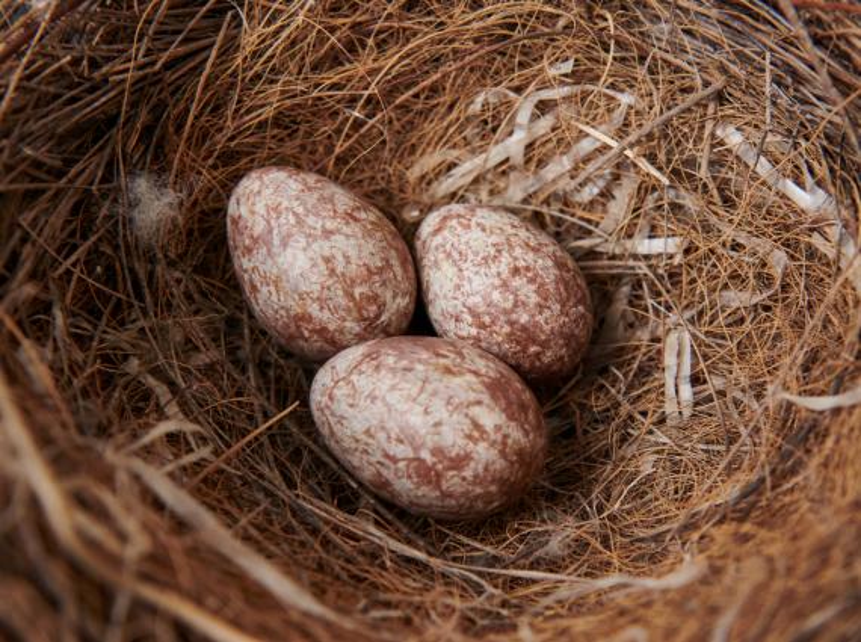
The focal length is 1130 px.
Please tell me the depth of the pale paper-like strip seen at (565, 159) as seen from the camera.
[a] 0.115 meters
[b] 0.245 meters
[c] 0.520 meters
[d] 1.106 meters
a

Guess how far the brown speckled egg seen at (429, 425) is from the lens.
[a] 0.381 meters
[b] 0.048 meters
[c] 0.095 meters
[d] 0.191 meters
c

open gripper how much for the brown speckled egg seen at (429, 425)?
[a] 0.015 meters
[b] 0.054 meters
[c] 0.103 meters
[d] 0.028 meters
a

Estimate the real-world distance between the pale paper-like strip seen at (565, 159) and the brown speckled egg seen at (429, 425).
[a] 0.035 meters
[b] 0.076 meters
a

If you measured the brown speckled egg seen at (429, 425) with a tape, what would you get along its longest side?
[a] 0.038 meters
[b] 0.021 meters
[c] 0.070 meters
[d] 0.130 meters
b

